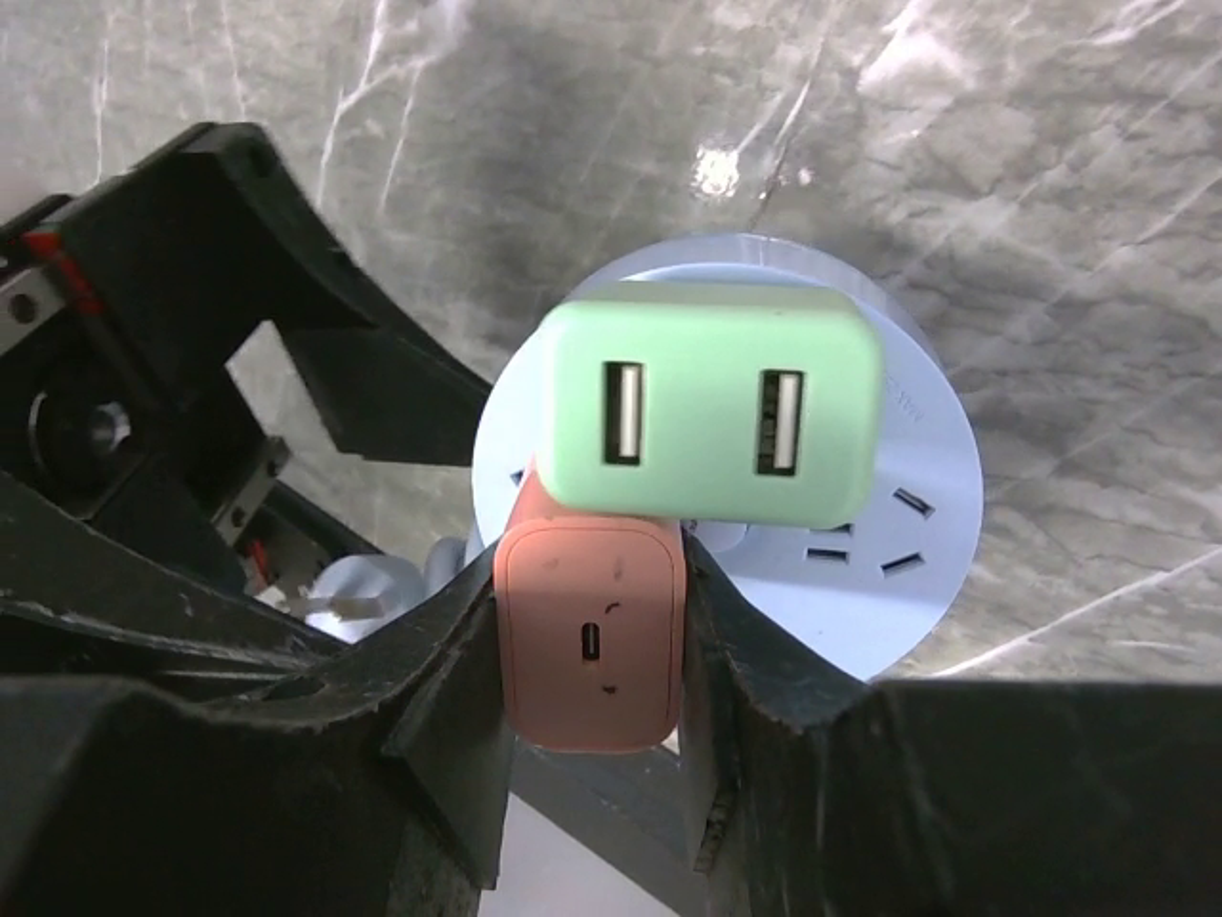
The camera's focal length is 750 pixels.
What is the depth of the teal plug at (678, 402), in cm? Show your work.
Real size: about 3.9 cm
Opposite edges: (544, 397), (880, 410)
Size in the image = sqrt((880 - 544)^2 + (410 - 397)^2) = 336 px
Distance = focal length * real size / size in the image = 750 * 3.9 / 336 = 8.7 cm
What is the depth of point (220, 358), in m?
0.195
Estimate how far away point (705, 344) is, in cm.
8.5
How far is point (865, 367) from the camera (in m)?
0.084
